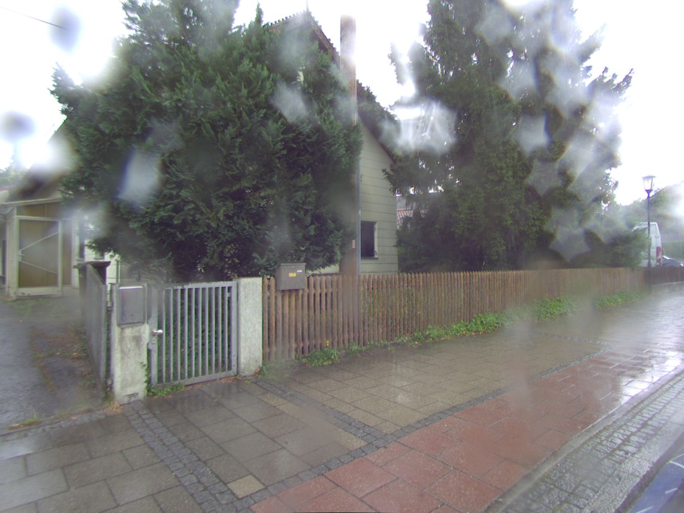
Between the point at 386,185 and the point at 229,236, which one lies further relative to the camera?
the point at 386,185

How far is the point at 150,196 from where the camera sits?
4495mm

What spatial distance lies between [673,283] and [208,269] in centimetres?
1894

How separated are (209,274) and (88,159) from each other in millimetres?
1945

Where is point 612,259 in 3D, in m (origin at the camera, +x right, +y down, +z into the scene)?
(8.68, 0.09, 13.61)

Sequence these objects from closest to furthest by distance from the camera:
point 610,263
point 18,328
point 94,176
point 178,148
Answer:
point 178,148 < point 94,176 < point 18,328 < point 610,263

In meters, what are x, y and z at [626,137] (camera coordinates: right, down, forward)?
(6.15, -2.47, 9.17)

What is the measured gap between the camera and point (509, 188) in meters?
9.30

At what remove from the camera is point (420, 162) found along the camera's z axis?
33.6 feet

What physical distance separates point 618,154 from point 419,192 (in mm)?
4528

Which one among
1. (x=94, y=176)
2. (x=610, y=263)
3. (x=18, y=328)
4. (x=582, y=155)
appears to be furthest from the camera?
(x=610, y=263)

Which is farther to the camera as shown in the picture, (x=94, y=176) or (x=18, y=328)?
(x=18, y=328)

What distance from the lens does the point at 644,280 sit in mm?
14882

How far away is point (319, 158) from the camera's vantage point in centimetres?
529

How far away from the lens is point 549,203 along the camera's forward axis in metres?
10.2

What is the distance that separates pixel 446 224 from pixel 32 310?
988 centimetres

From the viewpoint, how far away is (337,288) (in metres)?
5.77

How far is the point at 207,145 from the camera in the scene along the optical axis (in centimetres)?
457

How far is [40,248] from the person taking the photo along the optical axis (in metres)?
11.2

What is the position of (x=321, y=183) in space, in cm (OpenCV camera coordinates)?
(-27, -91, 550)

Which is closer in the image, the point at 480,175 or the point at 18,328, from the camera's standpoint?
the point at 18,328

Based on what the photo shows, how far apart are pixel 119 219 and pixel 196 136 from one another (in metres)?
1.72

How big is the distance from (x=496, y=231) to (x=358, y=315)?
464 centimetres
